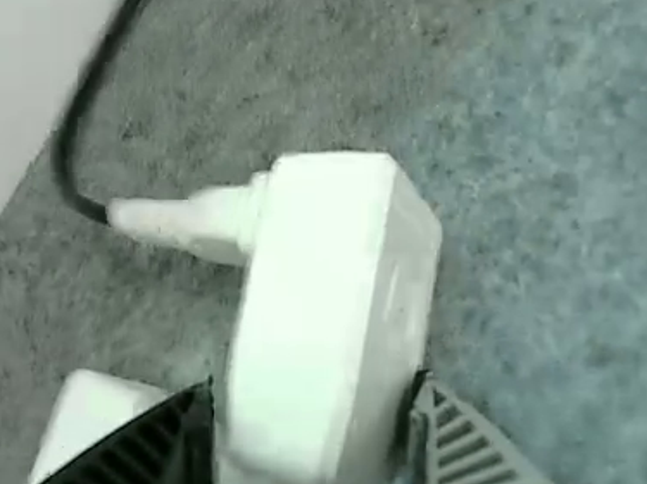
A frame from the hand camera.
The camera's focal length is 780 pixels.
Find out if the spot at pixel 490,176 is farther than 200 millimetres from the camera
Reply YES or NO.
NO
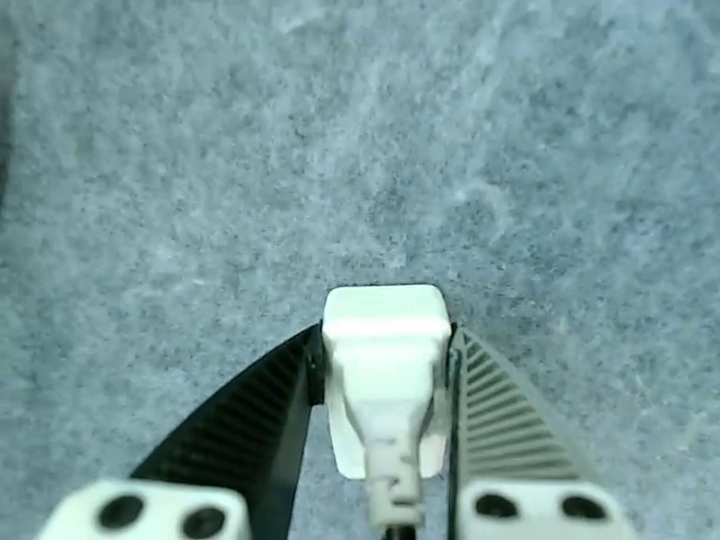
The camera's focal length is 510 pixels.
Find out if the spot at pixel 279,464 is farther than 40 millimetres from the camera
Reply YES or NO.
YES
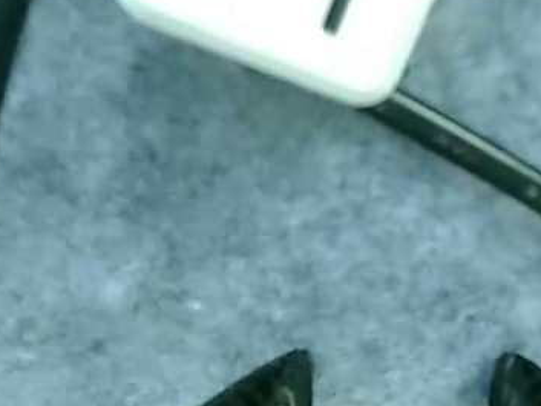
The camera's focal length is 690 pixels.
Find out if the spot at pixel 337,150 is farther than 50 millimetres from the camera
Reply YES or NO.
YES
